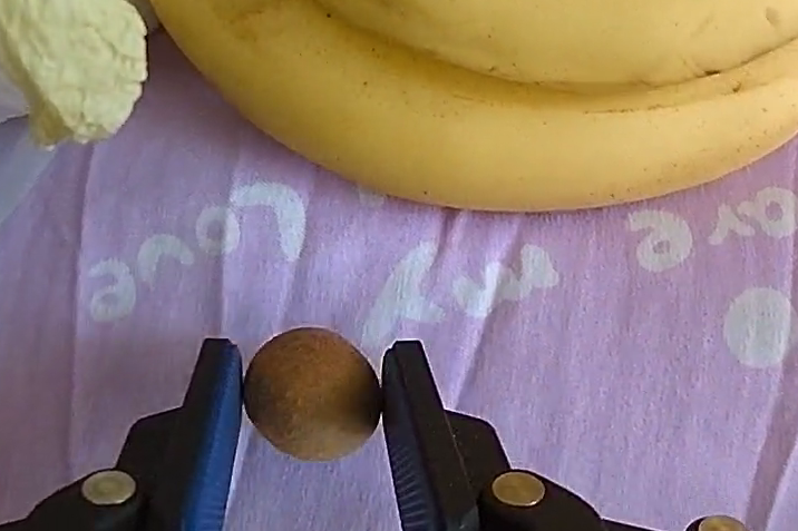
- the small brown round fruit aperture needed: 2.6 centimetres
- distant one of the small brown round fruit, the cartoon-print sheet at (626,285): the cartoon-print sheet
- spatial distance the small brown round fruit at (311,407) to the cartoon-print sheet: 7.5 centimetres
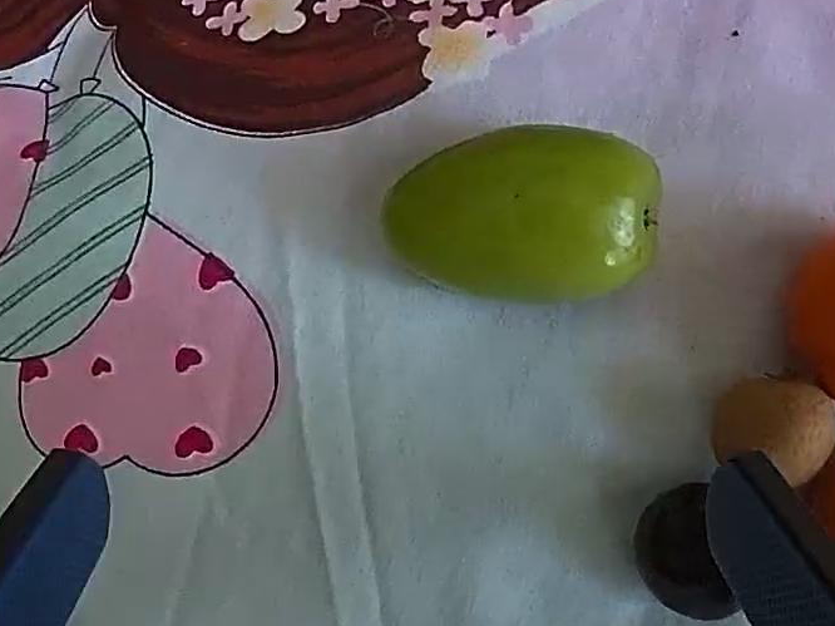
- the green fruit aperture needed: 3.4 centimetres
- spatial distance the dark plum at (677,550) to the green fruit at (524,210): 7.3 centimetres
